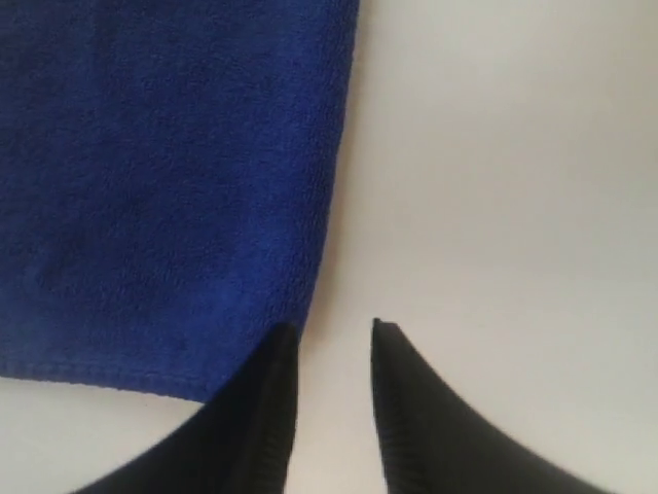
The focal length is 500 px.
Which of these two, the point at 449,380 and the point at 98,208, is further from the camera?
the point at 98,208

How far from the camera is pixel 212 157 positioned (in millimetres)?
177

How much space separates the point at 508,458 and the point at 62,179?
0.161 meters

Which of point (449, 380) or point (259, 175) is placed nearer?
point (449, 380)

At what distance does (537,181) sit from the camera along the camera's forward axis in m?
0.191

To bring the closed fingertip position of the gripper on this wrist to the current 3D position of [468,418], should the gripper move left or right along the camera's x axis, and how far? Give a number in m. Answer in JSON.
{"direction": "right", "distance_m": 0.023}

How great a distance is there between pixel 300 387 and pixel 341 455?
28 mm

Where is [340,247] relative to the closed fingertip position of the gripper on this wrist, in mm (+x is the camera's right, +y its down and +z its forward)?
(3, -23, 62)

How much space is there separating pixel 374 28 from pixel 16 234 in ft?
0.466

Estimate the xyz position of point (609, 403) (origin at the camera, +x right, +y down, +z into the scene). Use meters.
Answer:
(0.106, 0.067, 0.191)

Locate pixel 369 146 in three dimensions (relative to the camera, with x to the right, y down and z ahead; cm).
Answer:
(1.6, -2.8, 18.4)

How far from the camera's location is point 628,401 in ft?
0.631

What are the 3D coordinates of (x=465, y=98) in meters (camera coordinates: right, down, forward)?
(0.051, -0.047, 0.189)

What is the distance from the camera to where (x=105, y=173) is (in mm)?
174

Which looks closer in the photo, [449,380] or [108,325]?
[449,380]

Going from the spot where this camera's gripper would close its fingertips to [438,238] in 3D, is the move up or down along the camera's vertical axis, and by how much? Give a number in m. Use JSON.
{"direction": "up", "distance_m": 0.027}

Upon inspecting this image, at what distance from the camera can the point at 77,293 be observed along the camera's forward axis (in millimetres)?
169

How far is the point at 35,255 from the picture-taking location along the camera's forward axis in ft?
0.557

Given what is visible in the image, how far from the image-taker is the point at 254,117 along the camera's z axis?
17.8 centimetres

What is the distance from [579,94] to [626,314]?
0.085 meters

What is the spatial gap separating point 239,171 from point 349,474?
0.374ft

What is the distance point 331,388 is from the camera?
18.0cm

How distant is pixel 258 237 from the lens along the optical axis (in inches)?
6.91

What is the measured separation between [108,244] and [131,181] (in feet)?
0.074

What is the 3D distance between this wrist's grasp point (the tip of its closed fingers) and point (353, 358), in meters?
0.065
